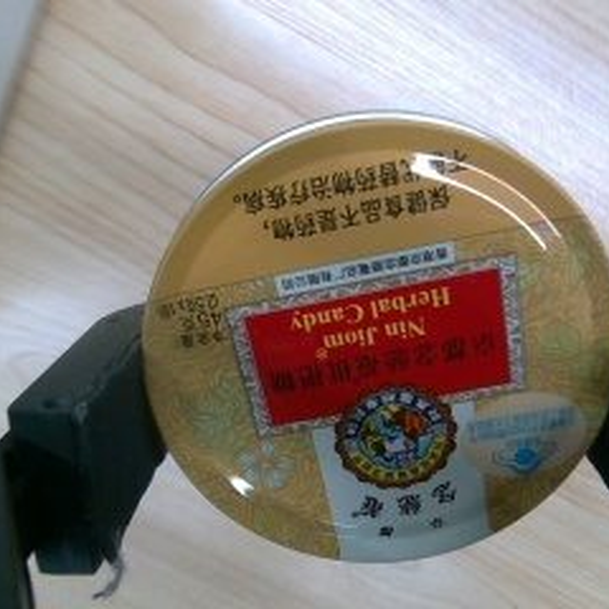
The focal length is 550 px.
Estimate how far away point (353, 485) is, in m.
0.084
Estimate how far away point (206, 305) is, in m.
0.078
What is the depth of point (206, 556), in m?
0.196
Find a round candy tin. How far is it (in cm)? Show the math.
Pixel: (381, 336)
Edge pixels: (381, 115), (381, 559)
Span in the image = 559 - 115 = 444 px
Actual span ≈ 6.7 cm
Distance from the camera = focal length × actual span / span in the image = 550 × 6.7 / 444 = 8.3 cm
